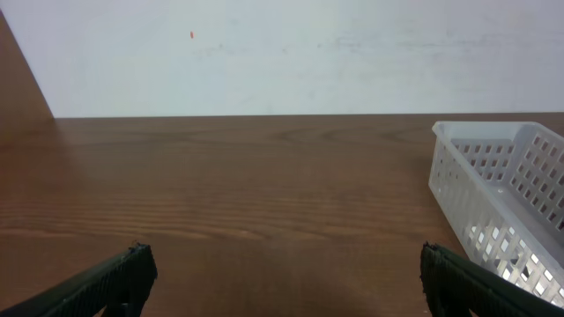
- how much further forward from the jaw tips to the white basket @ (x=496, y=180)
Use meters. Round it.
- ~0.26 m
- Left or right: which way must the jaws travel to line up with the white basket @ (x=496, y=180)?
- right
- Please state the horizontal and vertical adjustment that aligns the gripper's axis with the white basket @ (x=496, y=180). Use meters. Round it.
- right: 0.28 m and down: 0.12 m
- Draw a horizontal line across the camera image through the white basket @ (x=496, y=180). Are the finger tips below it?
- yes
